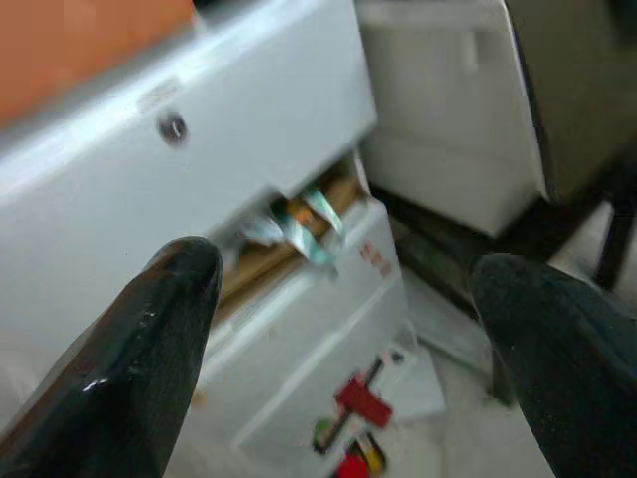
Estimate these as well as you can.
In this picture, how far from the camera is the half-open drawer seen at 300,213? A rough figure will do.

48 centimetres

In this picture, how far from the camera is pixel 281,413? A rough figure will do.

61 centimetres

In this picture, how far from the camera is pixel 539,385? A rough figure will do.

7 centimetres

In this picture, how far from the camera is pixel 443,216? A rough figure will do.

51 centimetres

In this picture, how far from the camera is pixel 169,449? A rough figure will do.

7 centimetres

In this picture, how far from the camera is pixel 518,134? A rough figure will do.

34 centimetres

